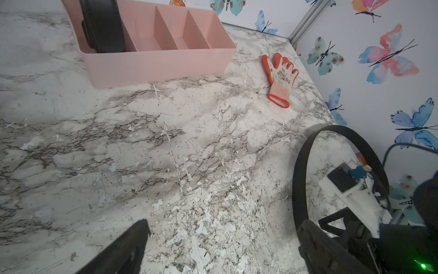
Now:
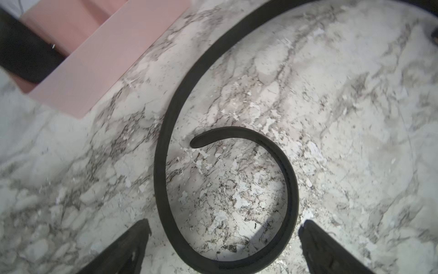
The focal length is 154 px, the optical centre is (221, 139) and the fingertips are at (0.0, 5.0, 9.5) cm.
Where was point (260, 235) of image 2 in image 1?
[206, 264]
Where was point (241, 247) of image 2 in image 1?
[187, 269]
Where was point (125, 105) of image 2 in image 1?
[144, 104]
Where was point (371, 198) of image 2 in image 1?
[284, 264]
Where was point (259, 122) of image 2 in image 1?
[236, 175]
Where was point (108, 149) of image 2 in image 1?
[109, 128]
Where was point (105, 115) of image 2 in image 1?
[122, 100]
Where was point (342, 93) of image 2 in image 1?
[288, 184]
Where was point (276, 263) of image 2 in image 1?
out of view
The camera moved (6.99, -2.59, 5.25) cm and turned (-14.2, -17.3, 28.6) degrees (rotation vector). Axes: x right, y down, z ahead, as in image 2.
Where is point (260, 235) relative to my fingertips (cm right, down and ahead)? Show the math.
Same point in image 1: (206, 264)
Lens distortion: small, but non-square pixels can throw off triangulation
Depth by eye ≈ 19.6 cm
Right of the camera ≈ 5.0 cm
Down from the camera ≈ 11.5 cm
From the fingertips = (right, down, depth) - fingertips = (5.0, 11.5, 19.6) - (0.0, 5.0, 9.5) = (5.0, 6.5, 10.1) cm
Between the fingers? no
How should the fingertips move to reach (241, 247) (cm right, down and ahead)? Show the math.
Same point in image 1: (187, 269)
Lens distortion: small, but non-square pixels can throw off triangulation
Depth by eye ≈ 19.3 cm
Right of the camera ≈ 2.6 cm
Down from the camera ≈ 12.7 cm
From the fingertips = (right, down, depth) - fingertips = (2.6, 12.7, 19.3) - (0.0, 5.0, 9.5) = (2.6, 7.7, 9.8) cm
Between the fingers? no
